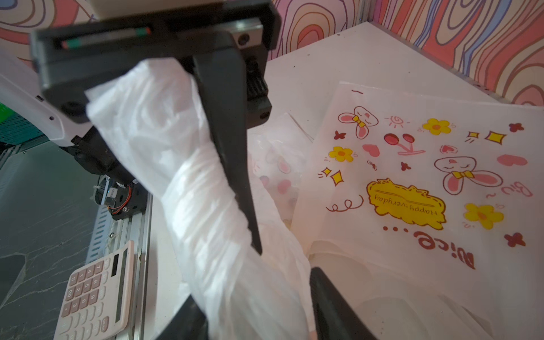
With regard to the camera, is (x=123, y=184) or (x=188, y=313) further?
(x=123, y=184)

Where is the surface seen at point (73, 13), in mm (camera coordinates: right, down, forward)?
(-459, -353, 460)

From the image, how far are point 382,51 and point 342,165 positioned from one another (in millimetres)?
375

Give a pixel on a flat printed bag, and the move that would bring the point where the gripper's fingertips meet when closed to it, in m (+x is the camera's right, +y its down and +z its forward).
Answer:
(411, 176), offset (0.247, -0.040, 0.220)

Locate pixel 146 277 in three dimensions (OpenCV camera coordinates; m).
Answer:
(-0.199, 0.173, 0.326)

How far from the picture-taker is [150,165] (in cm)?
7.1

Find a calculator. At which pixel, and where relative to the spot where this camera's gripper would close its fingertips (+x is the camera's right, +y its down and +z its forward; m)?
[97,297], offset (-0.264, 0.140, 0.208)

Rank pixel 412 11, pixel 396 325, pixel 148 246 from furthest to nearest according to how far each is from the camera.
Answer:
pixel 412 11 > pixel 148 246 > pixel 396 325

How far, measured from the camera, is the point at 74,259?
1.220 feet

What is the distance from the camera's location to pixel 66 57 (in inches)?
2.61

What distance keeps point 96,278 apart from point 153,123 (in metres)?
0.40

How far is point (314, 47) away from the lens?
589 millimetres

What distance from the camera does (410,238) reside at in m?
0.27

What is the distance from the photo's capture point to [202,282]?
0.07m

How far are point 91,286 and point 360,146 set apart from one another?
526mm

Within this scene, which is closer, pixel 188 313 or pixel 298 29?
pixel 188 313

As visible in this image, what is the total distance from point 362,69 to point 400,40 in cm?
16.6

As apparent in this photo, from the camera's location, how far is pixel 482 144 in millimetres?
310

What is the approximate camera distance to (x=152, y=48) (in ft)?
0.24
